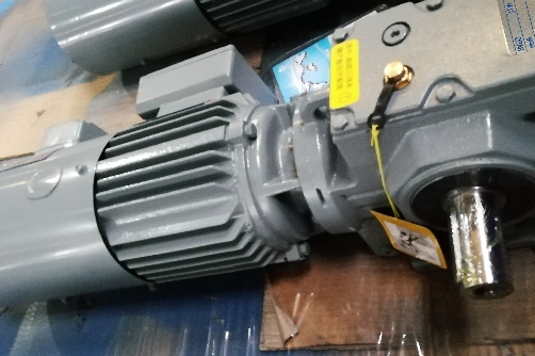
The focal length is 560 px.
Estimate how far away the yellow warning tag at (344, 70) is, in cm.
50.3
